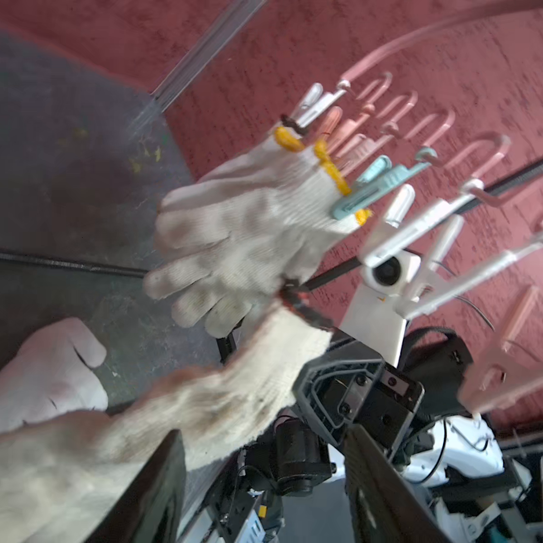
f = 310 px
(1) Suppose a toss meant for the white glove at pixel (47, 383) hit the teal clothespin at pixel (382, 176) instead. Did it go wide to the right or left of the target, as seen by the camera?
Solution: right
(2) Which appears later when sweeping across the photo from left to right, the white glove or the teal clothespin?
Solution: the teal clothespin
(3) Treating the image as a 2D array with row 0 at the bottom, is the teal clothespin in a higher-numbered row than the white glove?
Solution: yes
